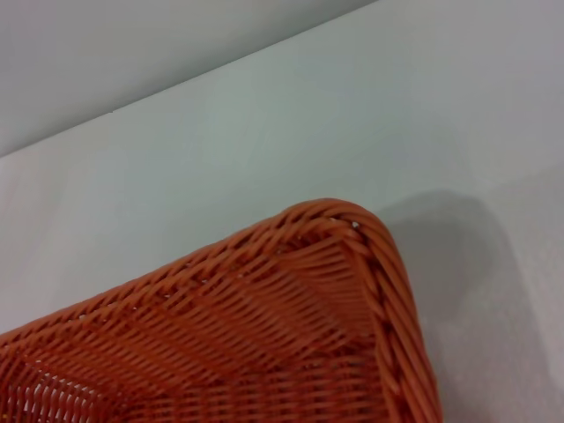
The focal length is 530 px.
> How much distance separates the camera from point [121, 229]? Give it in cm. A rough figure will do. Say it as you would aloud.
forty-three centimetres
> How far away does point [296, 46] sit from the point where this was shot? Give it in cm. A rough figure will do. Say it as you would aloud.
forty-one centimetres
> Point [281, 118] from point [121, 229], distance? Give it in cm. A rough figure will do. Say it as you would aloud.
sixteen centimetres
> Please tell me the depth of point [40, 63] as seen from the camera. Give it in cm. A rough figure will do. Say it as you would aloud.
forty-three centimetres
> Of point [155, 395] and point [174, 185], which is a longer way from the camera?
point [174, 185]
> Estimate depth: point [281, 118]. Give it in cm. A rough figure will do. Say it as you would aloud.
thirty-nine centimetres
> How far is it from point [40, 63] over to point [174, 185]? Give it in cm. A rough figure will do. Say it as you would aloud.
fifteen centimetres
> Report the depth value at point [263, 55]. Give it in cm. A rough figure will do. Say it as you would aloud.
forty-three centimetres
